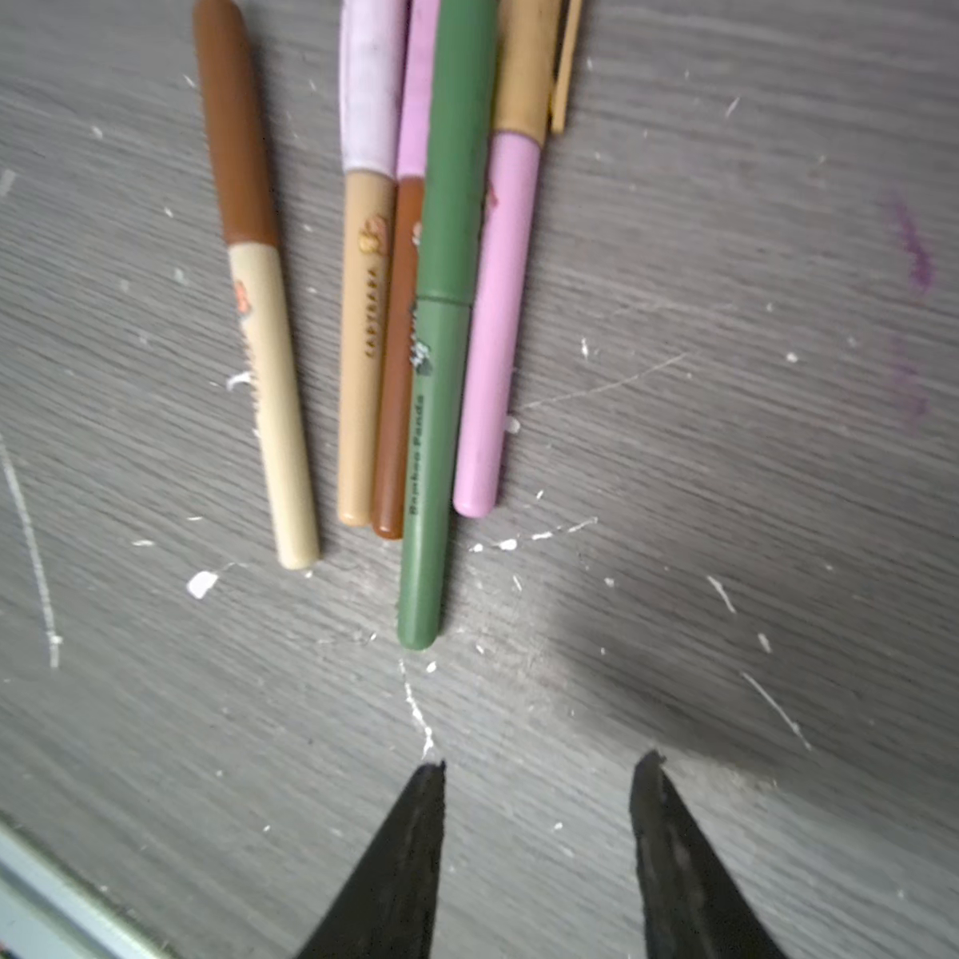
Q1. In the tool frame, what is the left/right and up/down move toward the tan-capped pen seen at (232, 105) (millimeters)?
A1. To center the tan-capped pen seen at (232, 105) on the tool axis, the gripper moves 76 mm left and 106 mm up.

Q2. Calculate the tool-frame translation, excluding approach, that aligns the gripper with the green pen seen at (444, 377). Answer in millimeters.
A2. The in-plane displacement from the gripper axis to the green pen seen at (444, 377) amounts to 21 mm left and 53 mm up.

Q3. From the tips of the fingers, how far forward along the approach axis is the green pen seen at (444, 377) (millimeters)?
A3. About 57 mm.

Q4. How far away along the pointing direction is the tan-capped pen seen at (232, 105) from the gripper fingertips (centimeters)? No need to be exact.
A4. About 10 cm along the axis.

